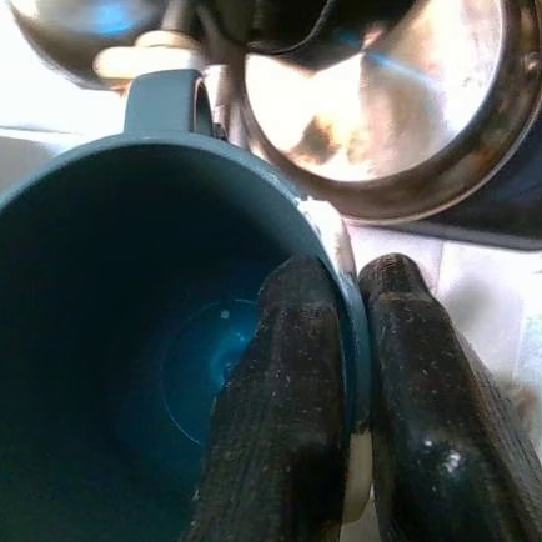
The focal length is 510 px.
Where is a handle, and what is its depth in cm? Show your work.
Location: (167, 100)
Endpoints: (128, 101), (209, 103)
Apparent size = sqrt((209 - 128)**2 + (103 - 101)**2) = 81 px
Physical size ~ 1.9 cm
Distance = focal length * physical size / apparent size = 510 * 1.9 / 81 = 12.0 cm
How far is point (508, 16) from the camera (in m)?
0.378
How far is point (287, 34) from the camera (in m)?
0.417
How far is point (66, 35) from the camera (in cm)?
41.2
